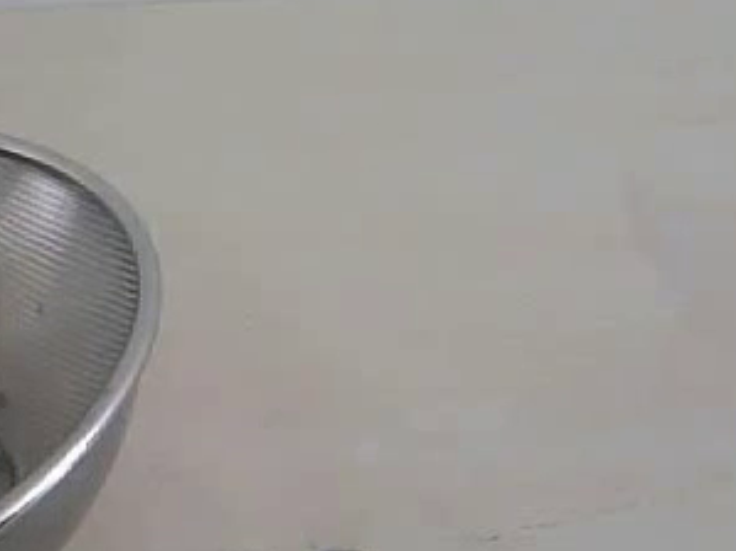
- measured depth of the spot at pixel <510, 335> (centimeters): 41.5
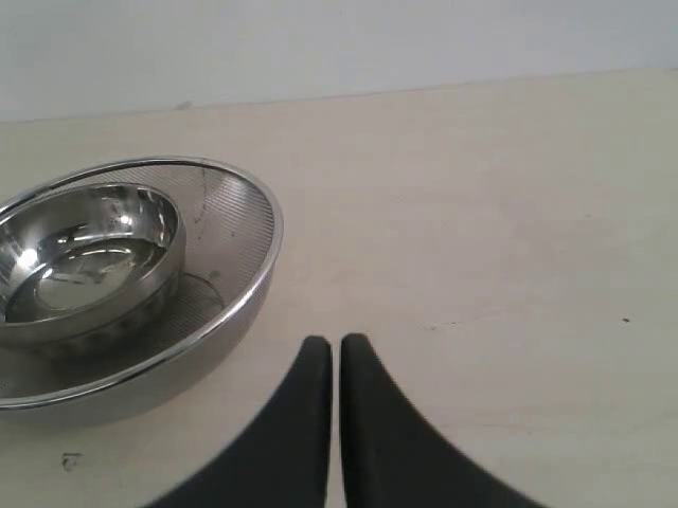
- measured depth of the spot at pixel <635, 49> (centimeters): 64.9
